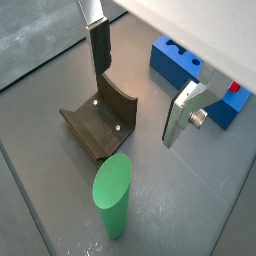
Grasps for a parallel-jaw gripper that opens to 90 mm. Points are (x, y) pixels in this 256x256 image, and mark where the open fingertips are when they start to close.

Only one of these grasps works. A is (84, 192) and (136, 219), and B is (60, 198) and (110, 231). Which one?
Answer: A

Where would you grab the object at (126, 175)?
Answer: [[89, 187], [137, 202]]

